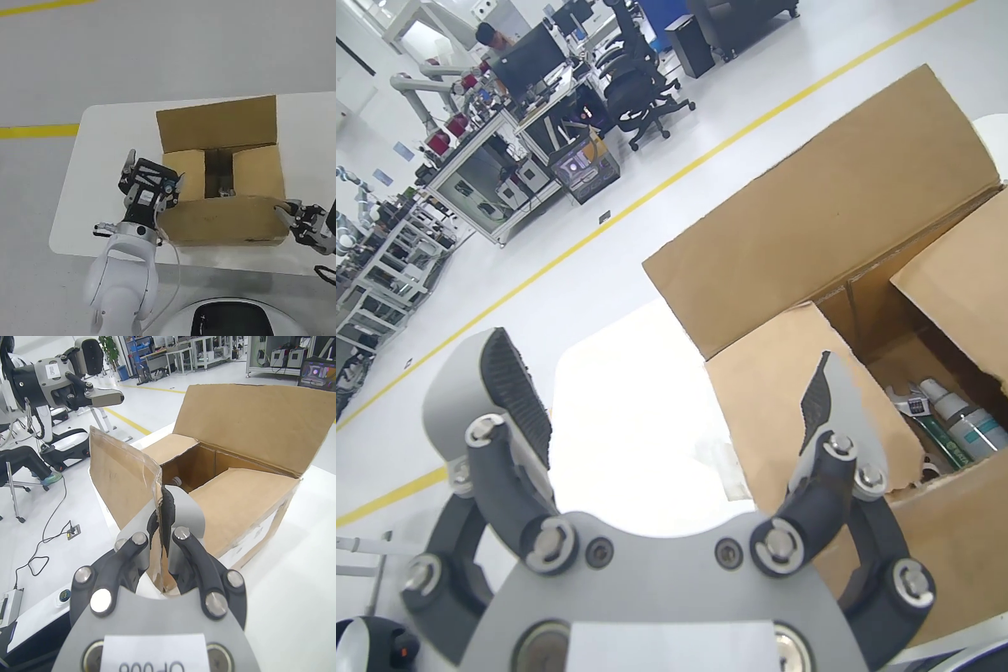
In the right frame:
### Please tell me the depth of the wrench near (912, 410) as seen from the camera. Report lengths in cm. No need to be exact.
33

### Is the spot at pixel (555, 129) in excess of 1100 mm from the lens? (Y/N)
Y

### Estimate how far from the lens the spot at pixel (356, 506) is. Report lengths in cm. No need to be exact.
219

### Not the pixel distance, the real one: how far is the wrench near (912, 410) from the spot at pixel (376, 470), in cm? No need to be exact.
350

